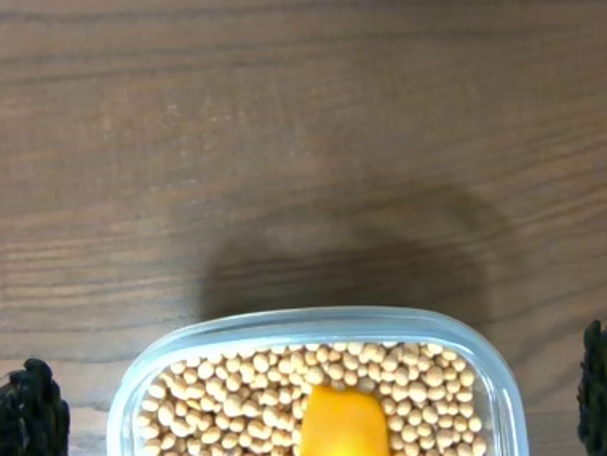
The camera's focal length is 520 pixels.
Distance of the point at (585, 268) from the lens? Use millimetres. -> Approximately 260 millimetres.
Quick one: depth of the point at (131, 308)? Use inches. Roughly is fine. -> 11 inches or so.
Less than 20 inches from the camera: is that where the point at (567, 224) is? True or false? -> True.
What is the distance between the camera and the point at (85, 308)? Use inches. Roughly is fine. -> Looks like 11 inches.
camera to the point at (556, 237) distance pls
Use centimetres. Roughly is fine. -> 26 centimetres from the camera.
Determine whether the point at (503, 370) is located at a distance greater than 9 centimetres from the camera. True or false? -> True.
